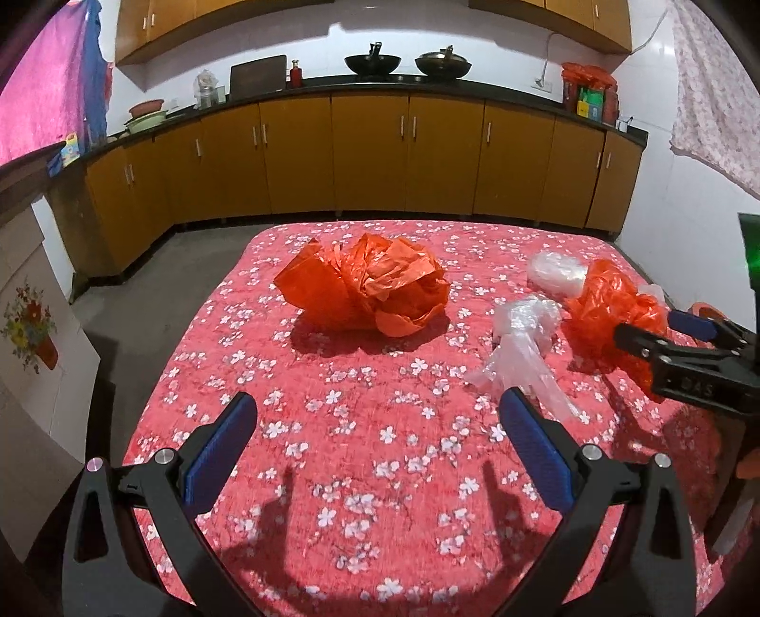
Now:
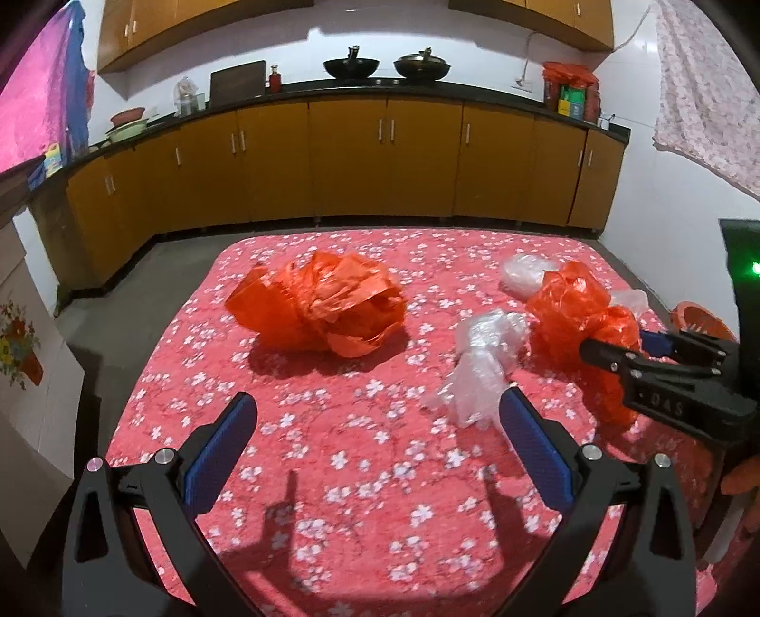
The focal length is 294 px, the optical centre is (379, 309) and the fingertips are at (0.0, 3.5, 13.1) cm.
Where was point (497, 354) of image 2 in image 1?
[534, 336]
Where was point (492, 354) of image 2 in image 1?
[530, 335]
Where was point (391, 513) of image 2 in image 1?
[439, 486]
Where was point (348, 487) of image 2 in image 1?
[397, 461]
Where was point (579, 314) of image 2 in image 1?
[610, 303]
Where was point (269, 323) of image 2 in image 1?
[320, 300]
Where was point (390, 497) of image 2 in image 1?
[438, 470]
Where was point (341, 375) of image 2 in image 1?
[386, 354]
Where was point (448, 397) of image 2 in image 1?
[491, 374]
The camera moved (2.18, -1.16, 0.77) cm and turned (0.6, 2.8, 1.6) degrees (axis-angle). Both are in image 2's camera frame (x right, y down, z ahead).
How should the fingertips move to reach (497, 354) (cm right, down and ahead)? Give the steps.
Match in image 1: (534, 336)
Lens distortion: too large to triangulate
Depth ≈ 17.6 cm
Right of the camera ≈ 7.5 cm
Down from the camera ≈ 2.9 cm
Offset = (right, down, depth) - fingertips = (7.5, 2.9, 17.6) - (0.0, 3.5, 13.1) = (7.5, -0.6, 4.5) cm
Between the fingers? no
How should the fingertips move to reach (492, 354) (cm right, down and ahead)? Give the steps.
Match in image 1: (530, 335)
Lens distortion: too large to triangulate
Depth ≈ 17.6 cm
Right of the camera ≈ 7.2 cm
Down from the camera ≈ 2.9 cm
Offset = (right, down, depth) - fingertips = (7.2, 2.9, 17.6) - (0.0, 3.5, 13.1) = (7.2, -0.6, 4.5) cm
Between the fingers? no
